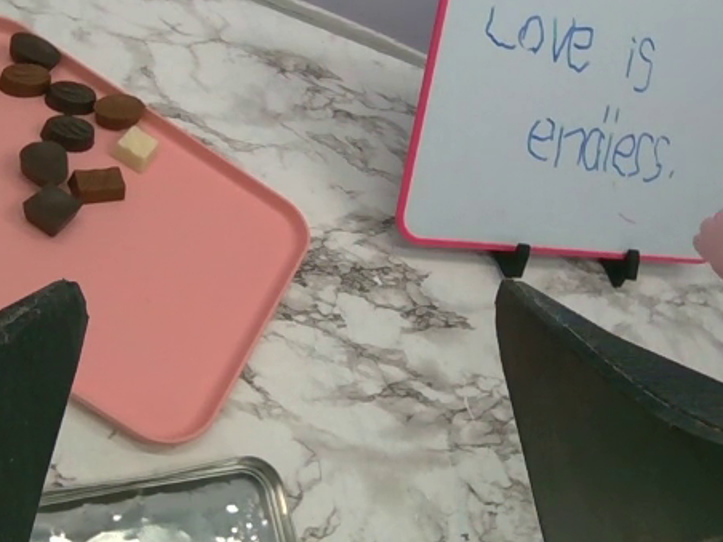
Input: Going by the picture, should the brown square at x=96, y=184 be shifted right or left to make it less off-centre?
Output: right
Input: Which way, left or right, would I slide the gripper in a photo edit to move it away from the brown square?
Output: right
